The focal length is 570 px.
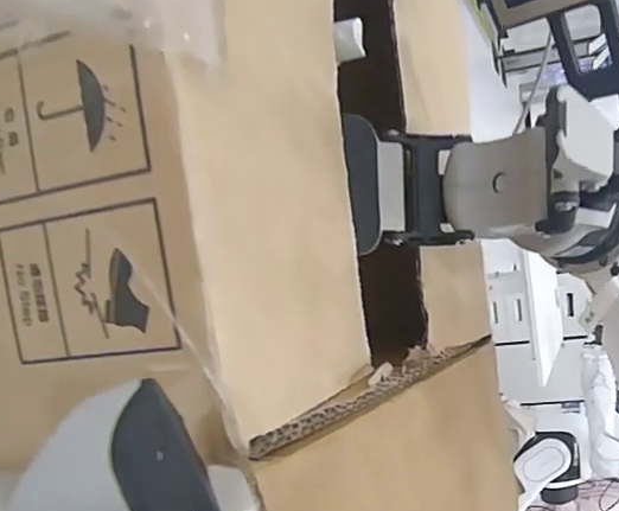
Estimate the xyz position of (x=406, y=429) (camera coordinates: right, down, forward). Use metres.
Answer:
(0.037, 0.067, 0.216)

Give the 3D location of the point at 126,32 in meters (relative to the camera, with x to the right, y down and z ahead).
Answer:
(-0.037, -0.045, 0.141)

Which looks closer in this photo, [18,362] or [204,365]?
[204,365]

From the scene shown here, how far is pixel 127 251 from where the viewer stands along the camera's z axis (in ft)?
0.465

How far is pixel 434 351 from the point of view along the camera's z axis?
29.4 centimetres

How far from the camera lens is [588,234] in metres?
0.272

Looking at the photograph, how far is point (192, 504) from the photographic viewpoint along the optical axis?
0.102 meters

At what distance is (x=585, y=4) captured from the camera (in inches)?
9.75

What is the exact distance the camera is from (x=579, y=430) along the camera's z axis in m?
1.779

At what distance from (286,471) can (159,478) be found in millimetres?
53

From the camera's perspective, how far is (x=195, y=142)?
140 mm

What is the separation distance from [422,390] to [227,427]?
0.128m

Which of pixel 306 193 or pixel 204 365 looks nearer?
pixel 204 365

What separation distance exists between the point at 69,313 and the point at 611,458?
183.2 cm

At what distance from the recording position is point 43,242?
0.153 m

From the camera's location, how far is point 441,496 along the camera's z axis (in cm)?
23.3

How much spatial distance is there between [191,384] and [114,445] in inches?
1.62

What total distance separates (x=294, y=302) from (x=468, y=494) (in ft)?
0.535

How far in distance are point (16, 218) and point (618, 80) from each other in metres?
0.255

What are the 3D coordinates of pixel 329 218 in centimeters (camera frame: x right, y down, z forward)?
(0.7, -1.2, 19.4)
